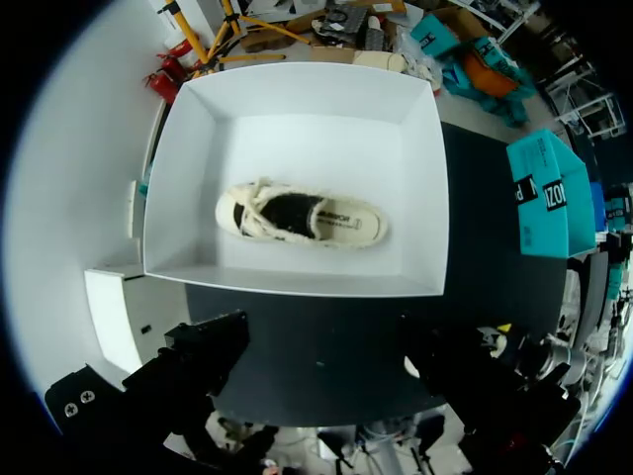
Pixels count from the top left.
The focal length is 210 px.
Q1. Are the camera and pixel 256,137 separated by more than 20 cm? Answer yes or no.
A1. Yes.

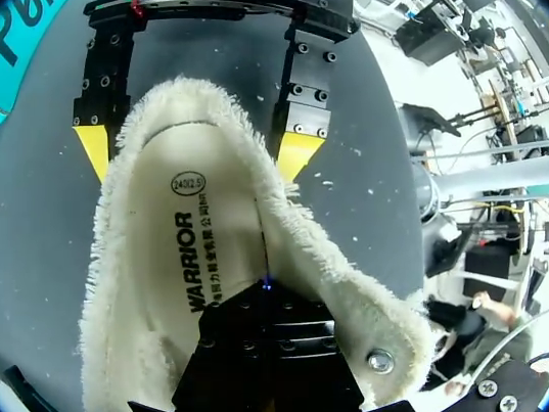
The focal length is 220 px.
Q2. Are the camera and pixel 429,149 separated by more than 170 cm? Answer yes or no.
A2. No.

